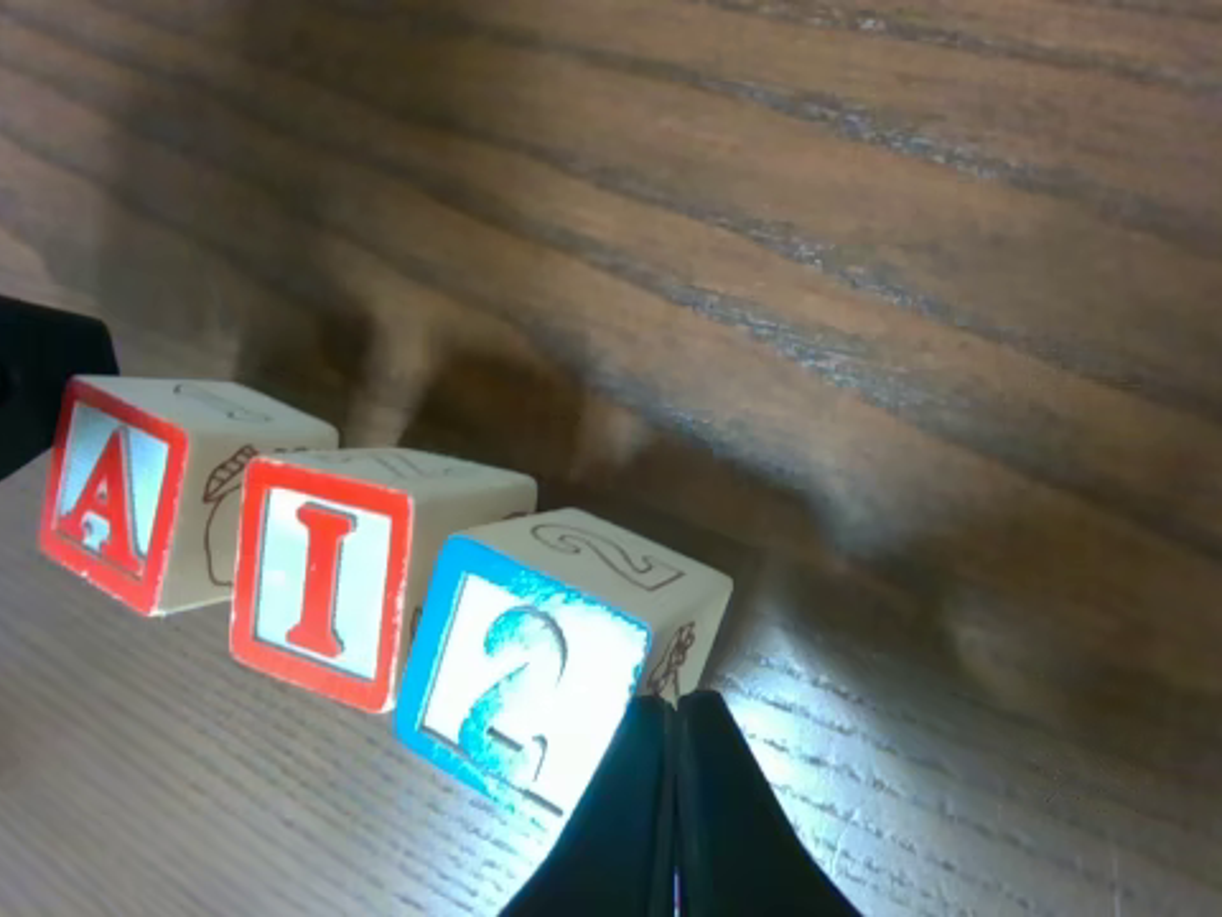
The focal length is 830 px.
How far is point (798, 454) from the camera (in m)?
0.114
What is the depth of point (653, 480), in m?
0.122
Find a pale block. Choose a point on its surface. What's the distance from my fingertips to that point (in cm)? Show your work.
Where the fingertips would meet: at (662, 758), depth: about 9.5 cm
Pale block: at (574, 612), depth: about 9.3 cm
Forward = object depth - fingertip depth = 9.3 - 9.5 = -0.2 cm
Right of the fingertips: about -1.0 cm
Down from the fingertips: about -1.7 cm
Total distance = sqrt(forward^2 + right^2 + down^2) = sqrt((-0.2)^2 + (-1.0)^2 + (-1.7)^2) = 2.0 cm
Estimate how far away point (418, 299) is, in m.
0.138
